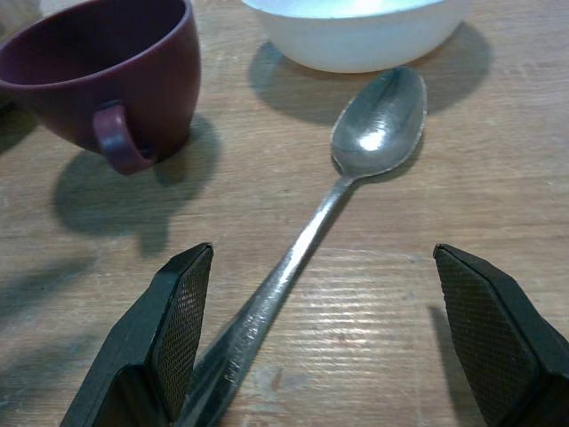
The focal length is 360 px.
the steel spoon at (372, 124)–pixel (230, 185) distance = 7 centimetres
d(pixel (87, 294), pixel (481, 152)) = 19 centimetres
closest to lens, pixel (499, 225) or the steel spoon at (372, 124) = pixel (499, 225)
